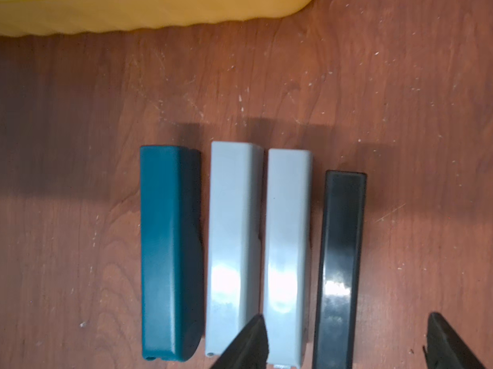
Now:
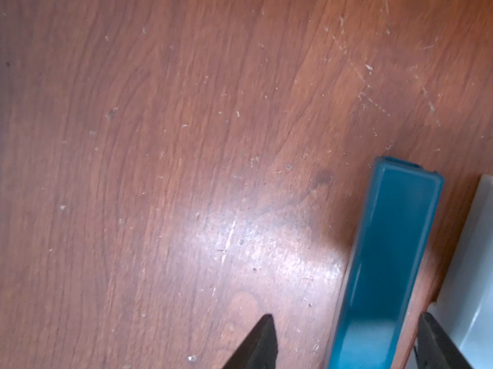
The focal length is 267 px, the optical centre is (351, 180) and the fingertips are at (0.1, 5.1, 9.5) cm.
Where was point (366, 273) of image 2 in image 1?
[147, 213]
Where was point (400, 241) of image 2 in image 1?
[162, 188]
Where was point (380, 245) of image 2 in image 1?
[151, 193]
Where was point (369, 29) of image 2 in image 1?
[156, 80]
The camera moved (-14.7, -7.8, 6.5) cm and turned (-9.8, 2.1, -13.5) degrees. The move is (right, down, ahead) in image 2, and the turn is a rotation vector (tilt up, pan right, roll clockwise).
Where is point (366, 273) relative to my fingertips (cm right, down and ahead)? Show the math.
Same point in image 1: (147, 213)
Lens distortion: small
With the camera's turn undone = (147, 213) rotated by (9.8, -2.1, 13.5) degrees = (132, 116)
Shift in x = 132 - 366 = -234 px
Pixels from centre = 132 - 351 = -219 px
Depth = (focal length * move right - pixels from centre * move ahead) / shift = (267 * (-14.7) - (-219) * 6.5) / (-234) = (-3924.9 - (-1423.5)) / (-234) = -2501.4 / (-234) = 10.7 cm
Right of the camera ~ 0.6 cm
Down from the camera ~ 3.5 cm
Offset = (right, down, depth) - fingertips = (0.6, 3.5, 10.7) - (0.1, 5.1, 9.5) = (0.5, -1.6, 1.2) cm
Between the fingers? no
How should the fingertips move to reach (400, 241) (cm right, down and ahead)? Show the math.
Same point in image 1: (162, 188)
Lens distortion: small
With the camera's turn undone = (162, 188) rotated by (9.8, -2.1, 13.5) degrees = (151, 94)
Shift in x = 151 - 400 = -249 px
Pixels from centre = 151 - 351 = -200 px
Depth = (focal length * move right - pixels from centre * move ahead) / shift = (267 * (-14.7) - (-200) * 6.5) / (-249) = (-3924.9 - (-1300)) / (-249) = -2624.9 / (-249) = 10.5 cm
Right of the camera = (x - centre x) * depth / focal length = (400 - 351) * 10.5 / 267 = 1.9 cm
Down from the camera = (y - centre y) * depth / focal length = (241 - 180) * 10.5 / 267 = 2.4 cm
Offset = (right, down, depth) - fingertips = (1.9, 2.4, 10.5) - (0.1, 5.1, 9.5) = (1.8, -2.7, 1.0) cm
Between the fingers? no
